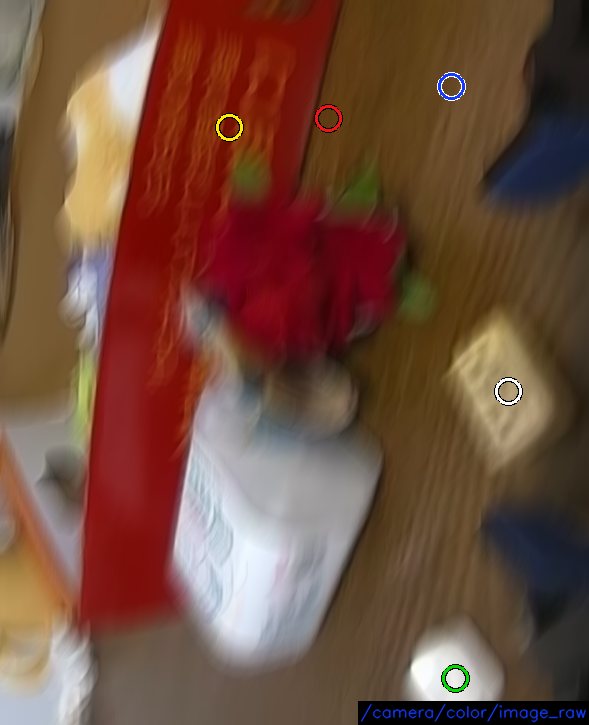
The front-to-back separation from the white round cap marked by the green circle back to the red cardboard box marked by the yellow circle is 2.0 in.
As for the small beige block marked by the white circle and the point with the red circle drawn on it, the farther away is the point with the red circle drawn on it.
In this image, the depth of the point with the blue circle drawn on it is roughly 7.8 in.
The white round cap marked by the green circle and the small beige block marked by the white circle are 3.4 in apart.
